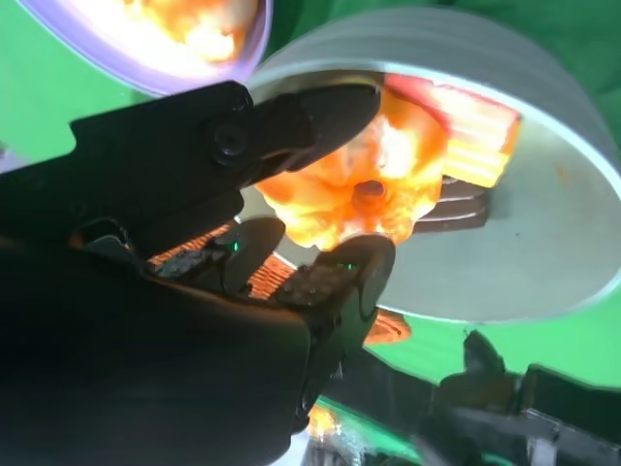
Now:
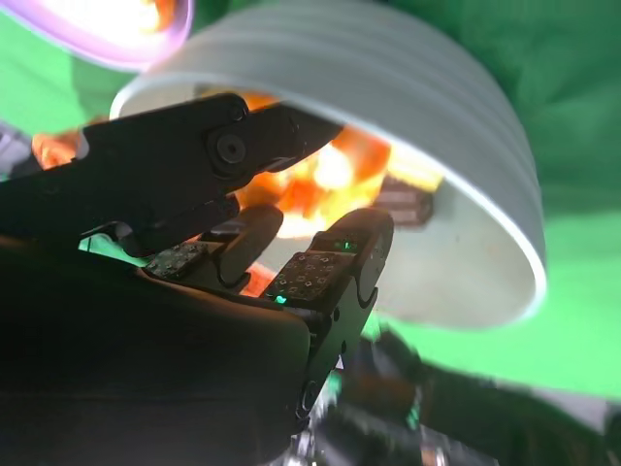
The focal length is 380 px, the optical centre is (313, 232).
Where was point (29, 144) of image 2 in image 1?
hidden
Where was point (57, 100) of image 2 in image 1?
hidden
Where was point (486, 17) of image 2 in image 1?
[542, 18]
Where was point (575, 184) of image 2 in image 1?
out of view
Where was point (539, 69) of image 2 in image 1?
[594, 60]
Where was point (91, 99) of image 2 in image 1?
hidden
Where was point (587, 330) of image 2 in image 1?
out of view
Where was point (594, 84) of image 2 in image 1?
out of view
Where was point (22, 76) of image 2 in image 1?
hidden
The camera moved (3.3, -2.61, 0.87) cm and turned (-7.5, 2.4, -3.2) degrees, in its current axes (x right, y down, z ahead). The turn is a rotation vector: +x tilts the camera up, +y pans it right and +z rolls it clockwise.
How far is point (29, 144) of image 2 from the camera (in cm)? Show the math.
Match in image 1: hidden, so can't triangulate
Depth by eye ~ 81.8 cm
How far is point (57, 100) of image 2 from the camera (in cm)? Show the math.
Match in image 1: hidden, so can't triangulate
Depth by eye ~ 38.3 cm
